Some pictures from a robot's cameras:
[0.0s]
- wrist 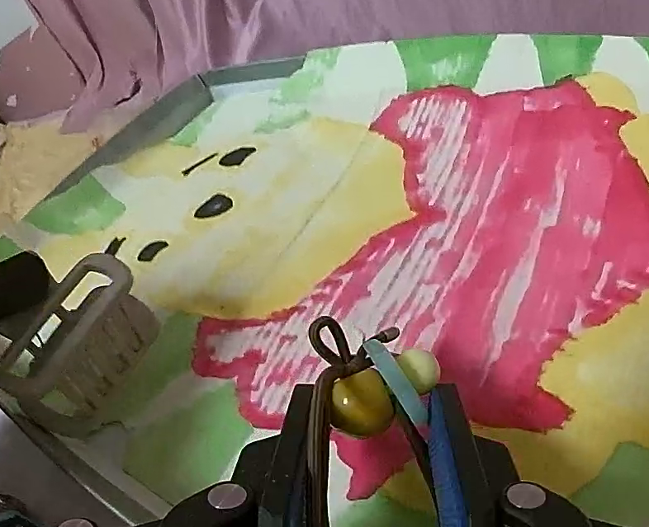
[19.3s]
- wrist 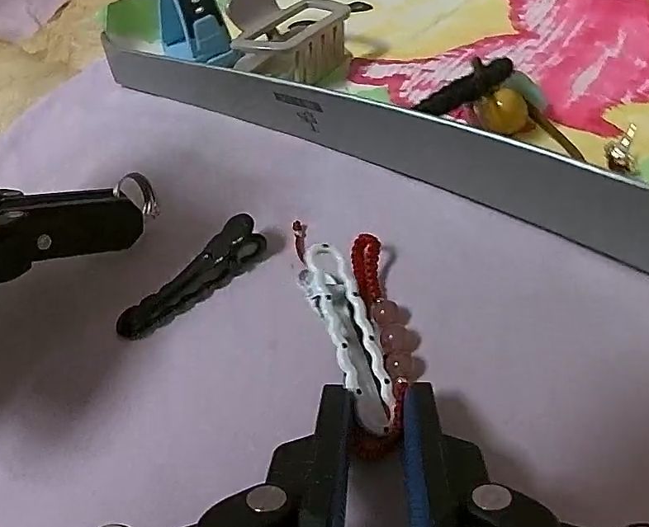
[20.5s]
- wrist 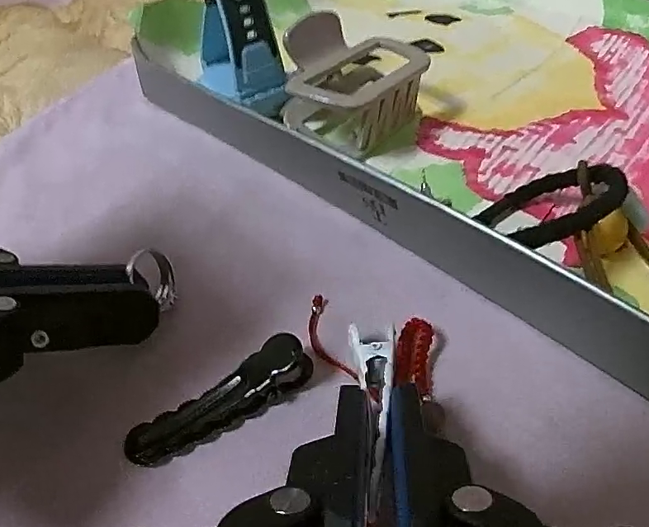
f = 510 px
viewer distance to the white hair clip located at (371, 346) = 14.0 centimetres.
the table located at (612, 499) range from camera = 10.5 centimetres.
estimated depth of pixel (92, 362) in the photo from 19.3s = 15.5 centimetres.
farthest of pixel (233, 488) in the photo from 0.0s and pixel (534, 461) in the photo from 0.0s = Pixel (534, 461) in the photo from 0.0s.
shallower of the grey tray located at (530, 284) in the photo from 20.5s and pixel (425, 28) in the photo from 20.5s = The grey tray located at (530, 284) in the photo from 20.5s.
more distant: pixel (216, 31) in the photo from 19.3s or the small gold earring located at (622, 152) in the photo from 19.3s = Pixel (216, 31) in the photo from 19.3s.
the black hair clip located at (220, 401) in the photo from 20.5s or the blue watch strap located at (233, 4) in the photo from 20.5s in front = The black hair clip.
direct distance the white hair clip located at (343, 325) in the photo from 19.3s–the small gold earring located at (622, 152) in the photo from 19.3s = 12.0 centimetres.
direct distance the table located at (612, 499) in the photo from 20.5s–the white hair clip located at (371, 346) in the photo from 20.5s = 7.9 centimetres.
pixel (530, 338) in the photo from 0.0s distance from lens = 14.8 centimetres.
